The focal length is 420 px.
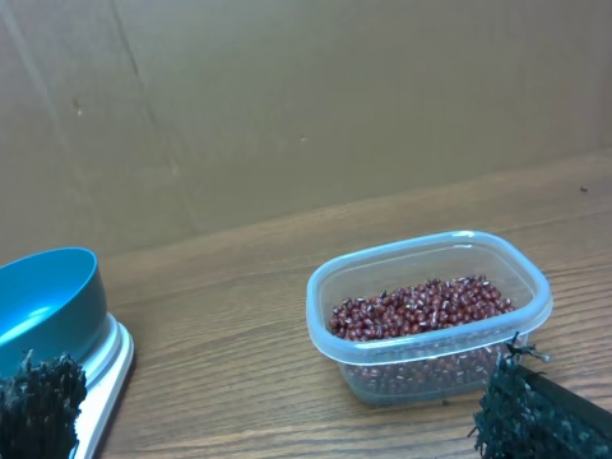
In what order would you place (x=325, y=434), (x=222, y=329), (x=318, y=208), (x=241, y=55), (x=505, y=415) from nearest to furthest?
(x=505, y=415)
(x=325, y=434)
(x=222, y=329)
(x=241, y=55)
(x=318, y=208)

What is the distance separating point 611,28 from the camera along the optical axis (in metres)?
0.539

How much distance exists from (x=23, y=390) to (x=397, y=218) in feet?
1.670

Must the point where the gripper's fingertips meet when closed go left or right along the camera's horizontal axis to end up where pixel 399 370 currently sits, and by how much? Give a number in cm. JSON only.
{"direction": "right", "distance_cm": 6.4}

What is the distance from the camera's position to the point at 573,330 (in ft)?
1.066

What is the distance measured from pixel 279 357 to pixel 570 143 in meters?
0.523

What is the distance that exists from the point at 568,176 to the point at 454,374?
0.406 metres

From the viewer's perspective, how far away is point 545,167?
591mm

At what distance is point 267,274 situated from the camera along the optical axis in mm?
497

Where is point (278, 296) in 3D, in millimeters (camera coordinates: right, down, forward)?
(-30, 73, 450)

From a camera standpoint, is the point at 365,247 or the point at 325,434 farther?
the point at 365,247

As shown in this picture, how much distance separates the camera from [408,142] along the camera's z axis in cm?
59.4

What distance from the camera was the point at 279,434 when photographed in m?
0.295

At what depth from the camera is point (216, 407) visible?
1.083 ft

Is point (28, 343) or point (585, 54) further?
point (585, 54)

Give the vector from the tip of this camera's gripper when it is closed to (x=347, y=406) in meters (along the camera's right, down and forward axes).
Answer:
(0.034, 0.096, 0.212)

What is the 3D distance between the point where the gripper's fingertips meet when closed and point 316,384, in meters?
0.251

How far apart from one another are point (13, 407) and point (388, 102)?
22.12 inches

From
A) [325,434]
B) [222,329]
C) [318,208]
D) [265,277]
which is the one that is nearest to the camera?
[325,434]

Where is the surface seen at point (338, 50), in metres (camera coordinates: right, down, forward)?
(0.042, -0.232, 0.536)

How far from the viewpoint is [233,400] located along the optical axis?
0.332 metres

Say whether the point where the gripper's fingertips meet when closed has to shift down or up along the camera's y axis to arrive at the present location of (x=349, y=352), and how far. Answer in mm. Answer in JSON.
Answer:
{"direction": "down", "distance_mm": 41}

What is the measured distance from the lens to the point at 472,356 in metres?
0.263

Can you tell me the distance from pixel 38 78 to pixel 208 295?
37.2 cm

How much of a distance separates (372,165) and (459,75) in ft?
0.532

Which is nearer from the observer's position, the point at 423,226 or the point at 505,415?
the point at 505,415

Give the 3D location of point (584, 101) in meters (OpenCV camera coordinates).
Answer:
(0.382, -0.176, 0.579)
